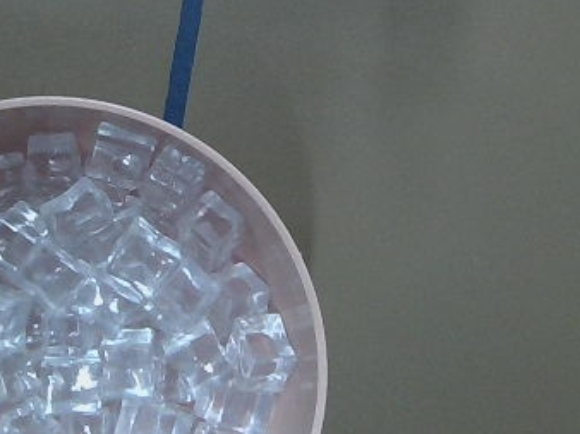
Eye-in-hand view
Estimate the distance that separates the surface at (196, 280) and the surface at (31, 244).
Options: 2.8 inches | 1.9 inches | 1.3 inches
2.8 inches
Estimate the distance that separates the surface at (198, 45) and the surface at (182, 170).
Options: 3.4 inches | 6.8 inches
3.4 inches
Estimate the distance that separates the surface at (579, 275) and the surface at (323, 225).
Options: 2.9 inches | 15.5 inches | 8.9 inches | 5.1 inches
5.1 inches
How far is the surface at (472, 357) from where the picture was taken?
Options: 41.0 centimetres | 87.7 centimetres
41.0 centimetres
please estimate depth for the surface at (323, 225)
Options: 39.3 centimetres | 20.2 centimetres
39.3 centimetres
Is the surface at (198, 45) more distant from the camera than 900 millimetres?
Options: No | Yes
No
